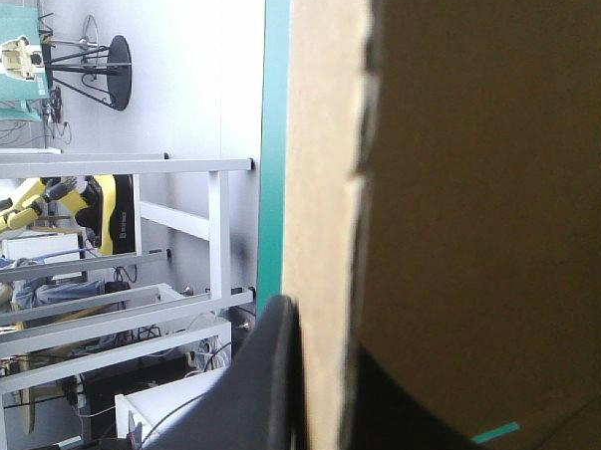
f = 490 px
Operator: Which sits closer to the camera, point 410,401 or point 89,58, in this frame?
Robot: point 410,401
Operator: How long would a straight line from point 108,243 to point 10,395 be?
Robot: roughly 1.5 metres
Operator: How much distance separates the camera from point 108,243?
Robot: roughly 3.3 metres
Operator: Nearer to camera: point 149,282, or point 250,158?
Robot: point 250,158
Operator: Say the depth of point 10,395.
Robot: roughly 1.9 metres
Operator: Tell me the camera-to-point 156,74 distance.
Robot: roughly 2.8 metres
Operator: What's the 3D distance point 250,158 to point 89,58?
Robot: roughly 2.4 metres
